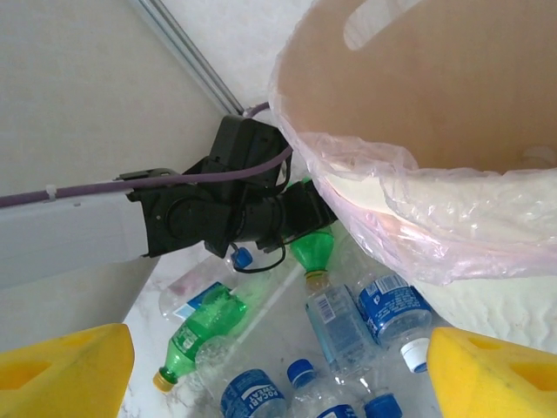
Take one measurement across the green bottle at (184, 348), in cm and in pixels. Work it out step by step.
Real span ~ 15.9 cm
Opposite edges: (153, 382), (234, 296)
Span in the image = sqrt((234 - 153)**2 + (382 - 296)**2) = 118 px
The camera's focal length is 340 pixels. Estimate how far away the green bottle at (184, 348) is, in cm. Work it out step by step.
Distance = focal length * real span / span in the image = 340 * 15.9 / 118 = 45.8 cm
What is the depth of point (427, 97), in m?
0.333
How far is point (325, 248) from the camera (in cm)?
46.7
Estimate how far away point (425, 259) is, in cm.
16.0
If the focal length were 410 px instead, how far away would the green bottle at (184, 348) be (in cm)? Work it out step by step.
Distance = focal length * real span / span in the image = 410 * 15.9 / 118 = 55.2 cm
